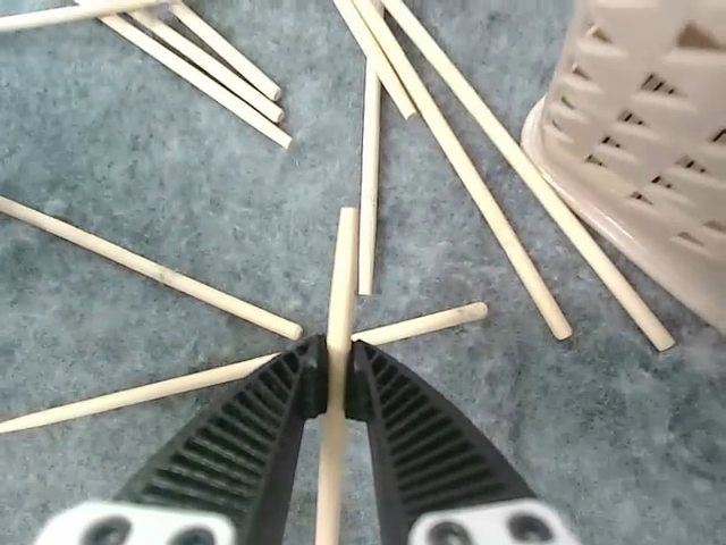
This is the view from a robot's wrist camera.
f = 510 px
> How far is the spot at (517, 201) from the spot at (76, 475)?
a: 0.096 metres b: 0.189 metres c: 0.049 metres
b
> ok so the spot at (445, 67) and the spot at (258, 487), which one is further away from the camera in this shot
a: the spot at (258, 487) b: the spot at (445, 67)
b
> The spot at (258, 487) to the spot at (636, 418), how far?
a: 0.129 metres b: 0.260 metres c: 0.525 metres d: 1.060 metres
a
